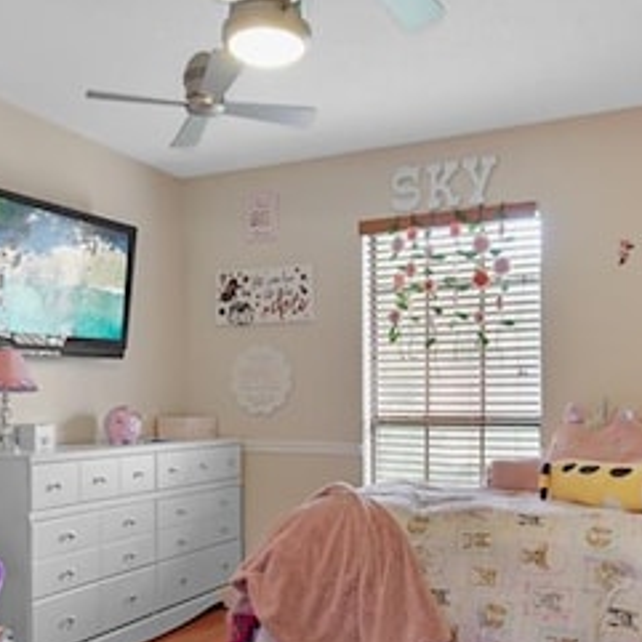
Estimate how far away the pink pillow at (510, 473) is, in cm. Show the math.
Opposite edges: (486, 474), (541, 476)
Real size ≈ 25.5 cm
Size in the image = √((541 - 486)² + (476 - 474)²) = 55 px
Focal length ≈ 770 px
Depth = focal length × real size / size in the image = 770 × 25.5 / 55 = 357.0 cm
